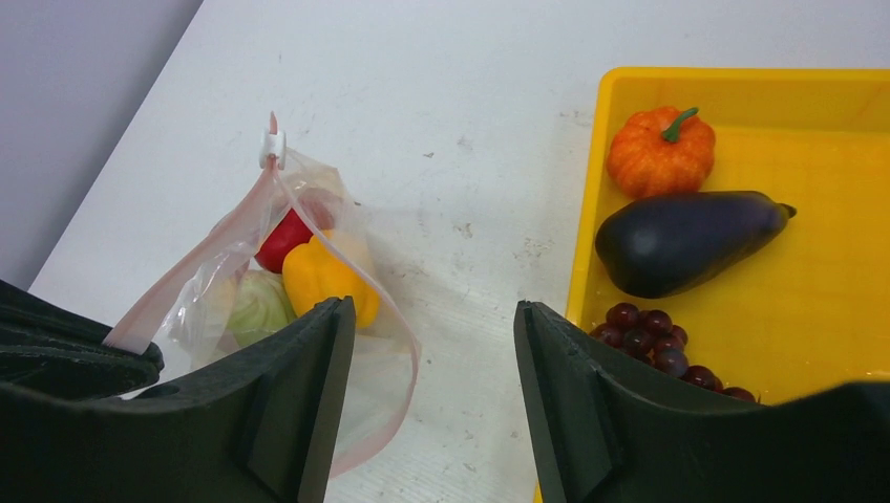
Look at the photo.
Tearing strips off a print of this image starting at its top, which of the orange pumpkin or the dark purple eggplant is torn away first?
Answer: the orange pumpkin
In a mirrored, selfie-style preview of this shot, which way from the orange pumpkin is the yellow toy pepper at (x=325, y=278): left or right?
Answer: right
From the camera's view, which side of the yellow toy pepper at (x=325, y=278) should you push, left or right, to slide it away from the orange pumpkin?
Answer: right
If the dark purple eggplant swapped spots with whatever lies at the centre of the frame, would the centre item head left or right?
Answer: right
